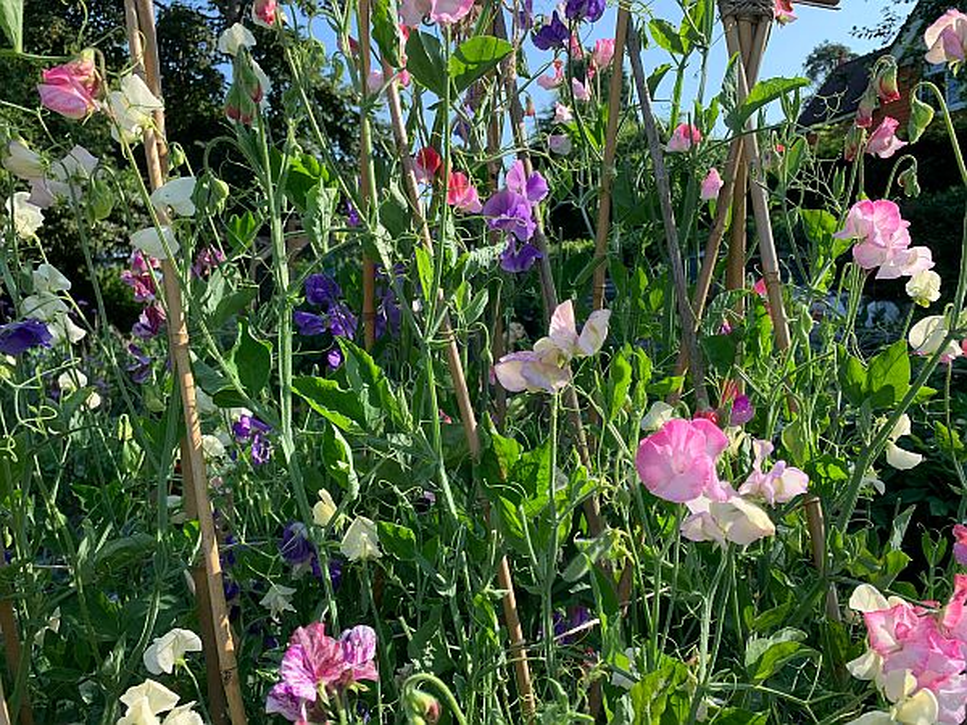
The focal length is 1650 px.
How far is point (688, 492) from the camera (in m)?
0.825
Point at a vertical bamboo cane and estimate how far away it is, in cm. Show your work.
Position in the image: (464, 400)
Edge pixels: (387, 66), (532, 719)
Size in pixels = √((532 − 387)² + (719 − 66)²) = 669 px
Actual size ≈ 40.3 cm
Distance from the camera = focal length × actual size ÷ size in pixels = 1650 × 40.3 ÷ 669 = 99.4 cm
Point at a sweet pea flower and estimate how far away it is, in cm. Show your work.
Position in the image: (682, 461)
Edge pixels: (640, 477), (727, 440)
Size in pixels = √((727 − 640)² + (477 − 440)²) = 95 px
Actual size ≈ 4.7 cm
Distance from the camera = focal length × actual size ÷ size in pixels = 1650 × 4.7 ÷ 95 = 81.6 cm
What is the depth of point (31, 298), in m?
1.161
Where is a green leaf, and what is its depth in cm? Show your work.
Position in the image: (763, 99)
Edge pixels: (726, 124), (805, 78)
Size in pixels = √((805 − 726)² + (124 − 78)²) = 91 px
Actual size ≈ 5.8 cm
Distance from the camera = focal length × actual size ÷ size in pixels = 1650 × 5.8 ÷ 91 = 105.2 cm
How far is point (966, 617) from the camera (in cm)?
85.3
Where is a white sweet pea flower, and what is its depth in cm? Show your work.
Position in the image: (132, 108)
Edge pixels: (128, 142), (136, 74)
Size in pixels = √((136 − 128)² + (142 − 74)²) = 68 px
Actual size ≈ 3.7 cm
Distance from the camera = focal length × actual size ÷ size in pixels = 1650 × 3.7 ÷ 68 = 89.8 cm
